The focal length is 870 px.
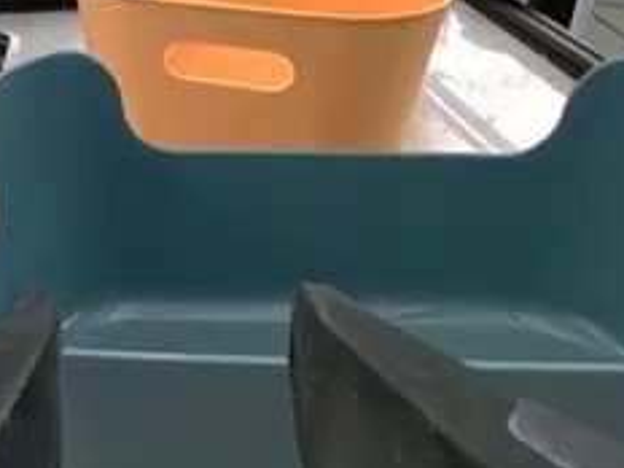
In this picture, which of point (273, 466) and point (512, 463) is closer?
point (512, 463)

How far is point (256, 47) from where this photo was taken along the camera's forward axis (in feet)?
1.251

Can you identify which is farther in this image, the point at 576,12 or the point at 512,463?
the point at 576,12

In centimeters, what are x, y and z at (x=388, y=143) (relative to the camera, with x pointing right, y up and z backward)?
(3.4, 4.3, -43.5)

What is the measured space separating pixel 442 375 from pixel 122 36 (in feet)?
1.115

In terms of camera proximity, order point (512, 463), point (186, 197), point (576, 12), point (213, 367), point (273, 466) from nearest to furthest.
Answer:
1. point (512, 463)
2. point (213, 367)
3. point (273, 466)
4. point (186, 197)
5. point (576, 12)

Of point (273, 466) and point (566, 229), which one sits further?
point (566, 229)

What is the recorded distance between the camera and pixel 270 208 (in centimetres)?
36.6

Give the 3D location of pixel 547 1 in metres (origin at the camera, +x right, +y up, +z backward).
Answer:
(0.182, 0.187, -0.753)

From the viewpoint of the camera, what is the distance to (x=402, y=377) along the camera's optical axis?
8.3 cm

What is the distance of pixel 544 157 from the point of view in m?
0.373

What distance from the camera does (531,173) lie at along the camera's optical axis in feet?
1.232

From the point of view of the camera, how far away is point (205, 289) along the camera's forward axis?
379 millimetres

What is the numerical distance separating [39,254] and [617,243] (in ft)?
0.738

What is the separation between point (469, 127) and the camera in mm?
568

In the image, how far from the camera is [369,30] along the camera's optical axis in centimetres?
38.0

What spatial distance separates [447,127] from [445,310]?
198 millimetres

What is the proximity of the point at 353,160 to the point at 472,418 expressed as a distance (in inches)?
11.40

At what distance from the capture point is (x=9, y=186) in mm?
296

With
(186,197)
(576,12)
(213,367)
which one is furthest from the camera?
(576,12)

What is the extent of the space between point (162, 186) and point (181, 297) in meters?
0.052

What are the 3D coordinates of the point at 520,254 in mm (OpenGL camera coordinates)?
(82, -8, -391)

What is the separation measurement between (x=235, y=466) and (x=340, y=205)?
0.586 feet
